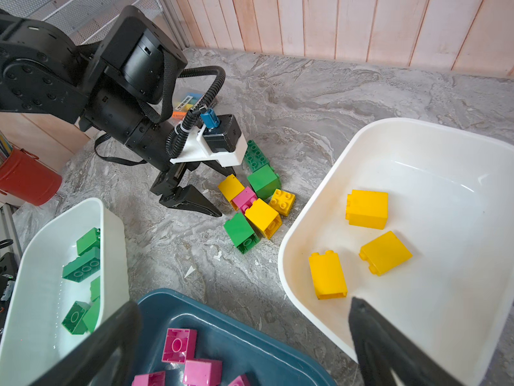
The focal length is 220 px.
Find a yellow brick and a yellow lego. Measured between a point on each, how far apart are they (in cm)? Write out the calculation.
Yellow brick: at (367, 204), depth ~ 25.6 cm
Yellow lego: at (326, 271), depth ~ 23.5 cm
Offset across the image ~ 8.8 cm
Depth offset = 25.6 - 23.5 = 2.1 cm
Total distance = sqrt(offset across the image**2 + depth offset**2) = sqrt(8.8**2 + 2.1**2) = 9.0 cm
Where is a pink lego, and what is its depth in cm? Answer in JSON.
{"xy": [179, 349], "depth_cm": 26.1}
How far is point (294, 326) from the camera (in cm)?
24.9
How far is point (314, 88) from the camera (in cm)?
43.7
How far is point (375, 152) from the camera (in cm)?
29.9
